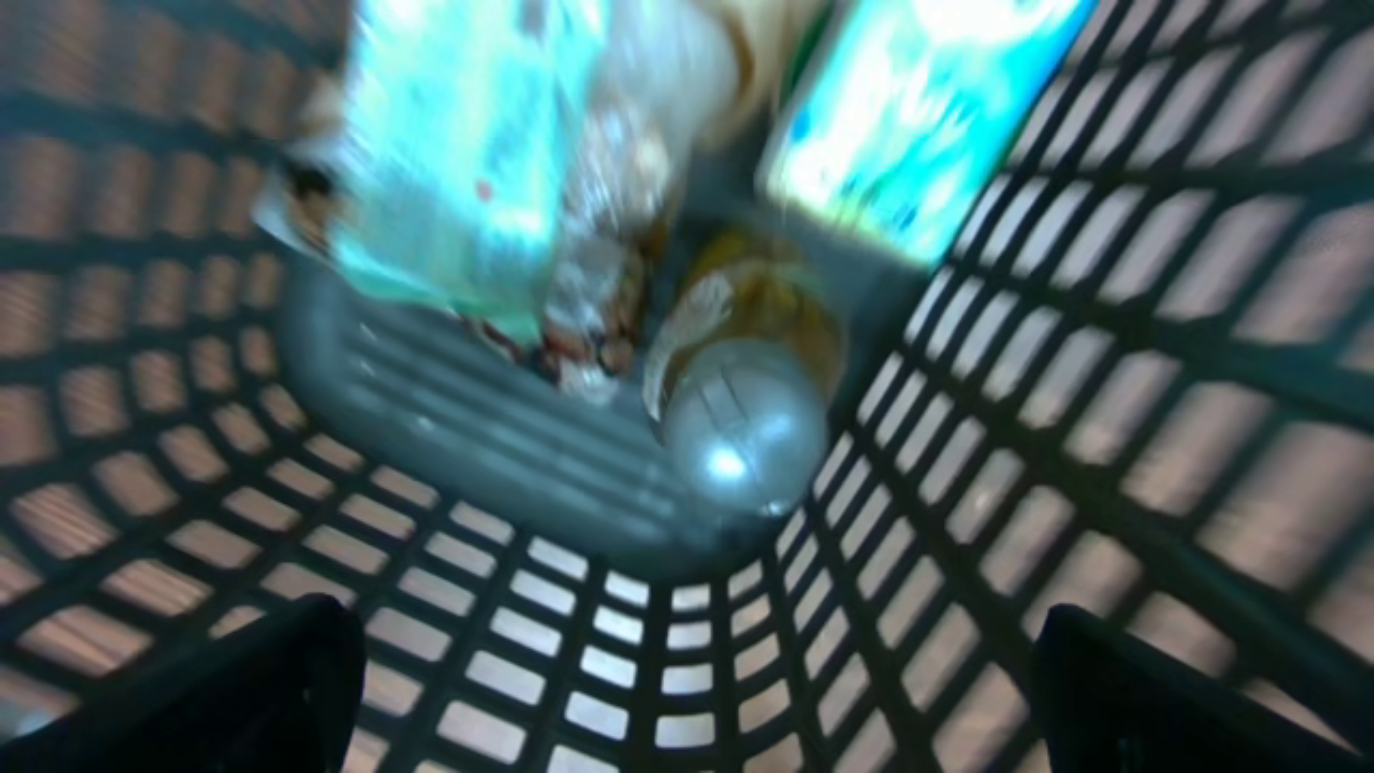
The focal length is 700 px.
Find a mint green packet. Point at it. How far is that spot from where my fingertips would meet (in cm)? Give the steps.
Where the fingertips would meet: at (681, 635), depth ~ 9.5 cm
Mint green packet: at (469, 76), depth ~ 20.9 cm
Ahead = object depth - fingertip depth = 20.9 - 9.5 = 11.4 cm
Right of the fingertips ~ -6.5 cm
Down from the fingertips ~ -12.8 cm
Distance = sqrt(ahead**2 + right**2 + down**2) = sqrt(11.4**2 + (-6.5)**2 + (-12.8)**2) = 18.3 cm
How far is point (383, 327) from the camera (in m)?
0.298
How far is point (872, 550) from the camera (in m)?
0.224
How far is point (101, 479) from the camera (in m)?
0.210
